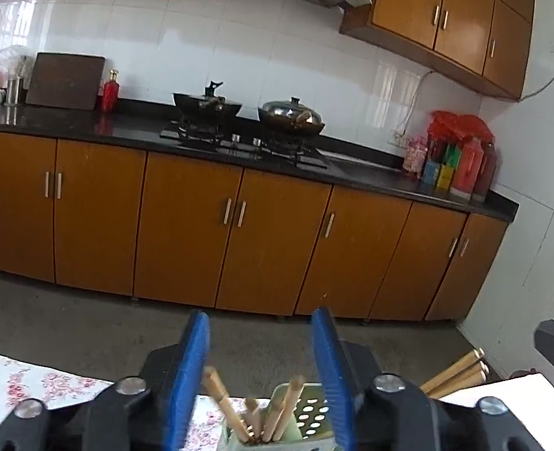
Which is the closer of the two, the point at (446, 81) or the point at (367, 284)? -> point at (367, 284)
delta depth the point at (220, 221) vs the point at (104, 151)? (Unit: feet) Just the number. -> 0.7
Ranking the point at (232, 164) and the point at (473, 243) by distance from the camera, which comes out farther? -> point at (473, 243)
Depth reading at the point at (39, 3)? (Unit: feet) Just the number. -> 4.3
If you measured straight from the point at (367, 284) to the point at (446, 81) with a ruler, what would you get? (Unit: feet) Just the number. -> 4.5
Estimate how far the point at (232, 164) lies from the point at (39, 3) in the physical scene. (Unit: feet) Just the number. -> 4.8
